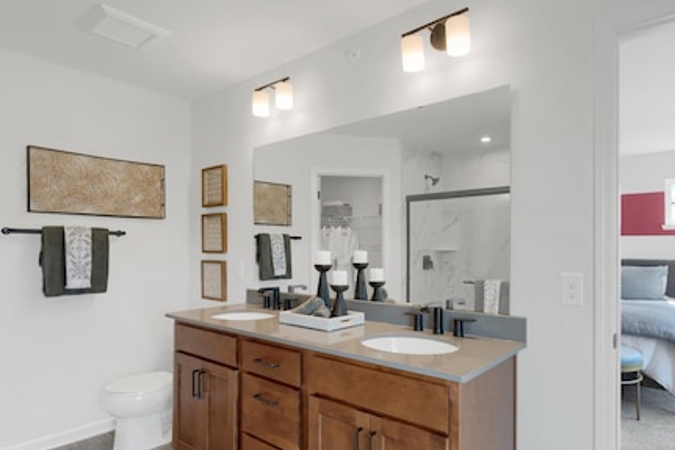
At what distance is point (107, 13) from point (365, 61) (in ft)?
4.26

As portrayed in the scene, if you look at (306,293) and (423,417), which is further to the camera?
(306,293)

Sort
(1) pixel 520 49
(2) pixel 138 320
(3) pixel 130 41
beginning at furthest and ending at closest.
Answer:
1. (2) pixel 138 320
2. (3) pixel 130 41
3. (1) pixel 520 49

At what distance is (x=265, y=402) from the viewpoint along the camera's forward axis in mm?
1972

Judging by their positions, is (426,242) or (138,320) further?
(138,320)

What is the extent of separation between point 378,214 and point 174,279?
6.42ft

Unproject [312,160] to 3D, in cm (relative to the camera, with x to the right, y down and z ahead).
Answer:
(-14, -38, 263)

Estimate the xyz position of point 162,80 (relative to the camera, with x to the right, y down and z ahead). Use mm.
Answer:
(-1209, -998, 3218)

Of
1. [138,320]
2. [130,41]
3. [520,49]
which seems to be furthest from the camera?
[138,320]

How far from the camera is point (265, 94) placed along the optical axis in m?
2.87

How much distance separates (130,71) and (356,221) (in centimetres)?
191

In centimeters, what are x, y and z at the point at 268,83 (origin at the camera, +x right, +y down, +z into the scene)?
(-43, -91, 293)

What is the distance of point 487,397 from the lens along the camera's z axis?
1477 mm

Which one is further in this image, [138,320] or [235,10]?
[138,320]

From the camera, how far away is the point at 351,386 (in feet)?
5.28

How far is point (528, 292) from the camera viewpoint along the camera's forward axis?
5.60 ft

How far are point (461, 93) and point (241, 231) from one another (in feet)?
5.86

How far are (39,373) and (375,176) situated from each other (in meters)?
2.45

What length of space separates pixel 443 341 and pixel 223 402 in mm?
1171

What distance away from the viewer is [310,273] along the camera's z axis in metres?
2.62

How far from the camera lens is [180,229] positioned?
3533 millimetres

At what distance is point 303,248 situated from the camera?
267 cm

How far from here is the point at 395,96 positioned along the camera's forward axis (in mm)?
2211
